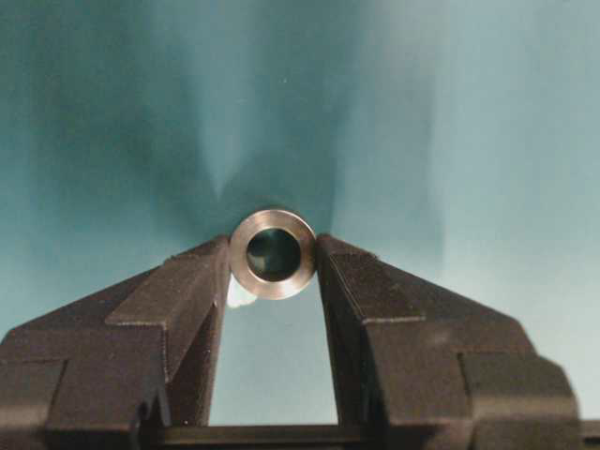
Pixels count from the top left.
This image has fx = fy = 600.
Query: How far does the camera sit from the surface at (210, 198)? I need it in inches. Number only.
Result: 6.2
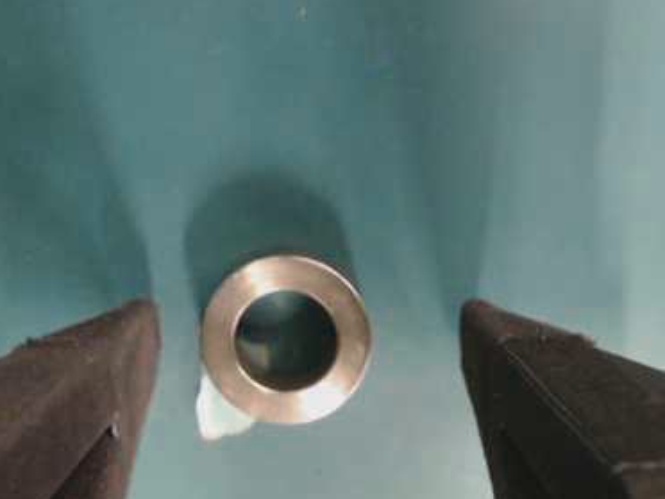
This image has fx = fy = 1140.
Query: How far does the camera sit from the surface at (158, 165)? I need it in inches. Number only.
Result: 6.3
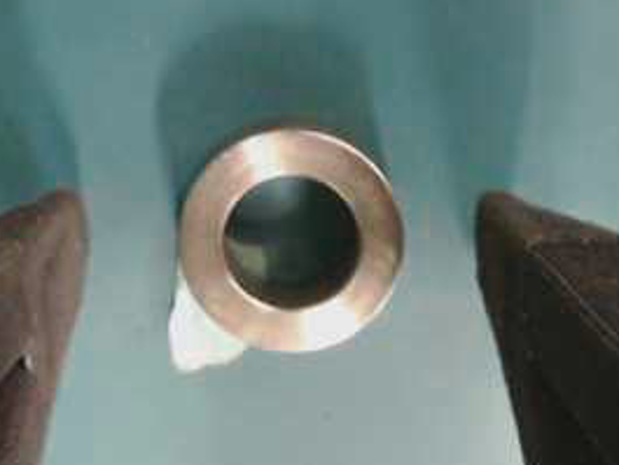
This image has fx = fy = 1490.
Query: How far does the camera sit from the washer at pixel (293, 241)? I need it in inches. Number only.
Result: 6.4
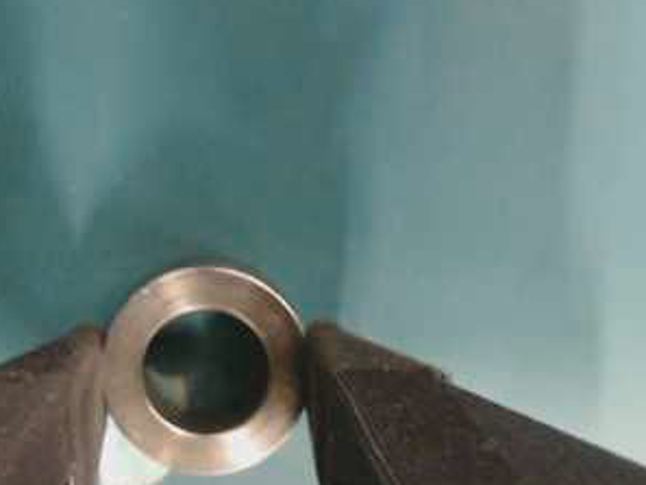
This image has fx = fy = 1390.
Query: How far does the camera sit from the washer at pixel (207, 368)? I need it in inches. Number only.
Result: 6.8
